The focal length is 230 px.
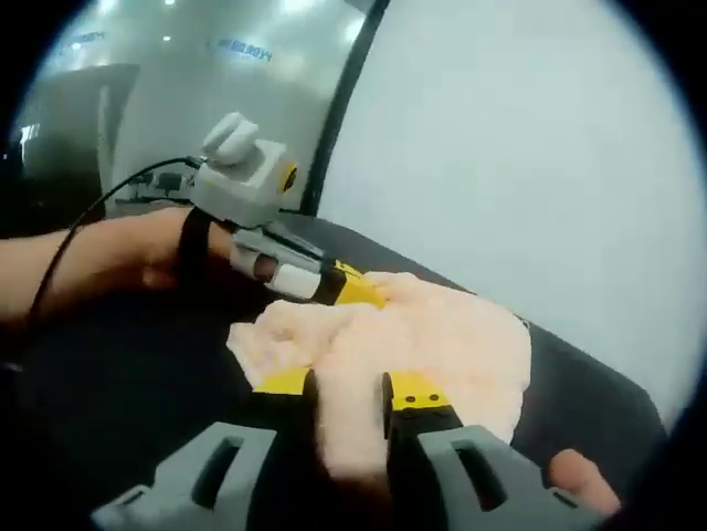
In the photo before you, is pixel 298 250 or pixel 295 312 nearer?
pixel 295 312

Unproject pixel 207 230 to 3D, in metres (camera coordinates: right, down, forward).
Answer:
(-0.099, -0.023, 0.136)

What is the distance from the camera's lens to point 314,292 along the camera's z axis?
156 mm

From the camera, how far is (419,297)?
193 millimetres

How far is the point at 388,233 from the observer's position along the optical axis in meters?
0.650

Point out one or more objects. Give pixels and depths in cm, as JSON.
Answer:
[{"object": "towel", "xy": [442, 343], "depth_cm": 13.9}]

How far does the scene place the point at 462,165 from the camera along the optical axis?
477 mm

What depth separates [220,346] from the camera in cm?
14.0

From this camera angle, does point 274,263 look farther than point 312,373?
Yes

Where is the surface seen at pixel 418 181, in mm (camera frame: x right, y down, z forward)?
(171, -218, 570)

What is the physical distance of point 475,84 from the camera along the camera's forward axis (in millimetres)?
409

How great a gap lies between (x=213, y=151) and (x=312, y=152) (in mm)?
773

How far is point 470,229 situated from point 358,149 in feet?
1.498

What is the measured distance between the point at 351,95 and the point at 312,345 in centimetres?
91.6

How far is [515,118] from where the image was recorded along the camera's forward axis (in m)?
0.358

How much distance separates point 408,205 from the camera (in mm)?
596

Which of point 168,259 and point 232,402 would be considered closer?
point 232,402

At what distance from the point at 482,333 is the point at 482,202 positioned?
1.363ft
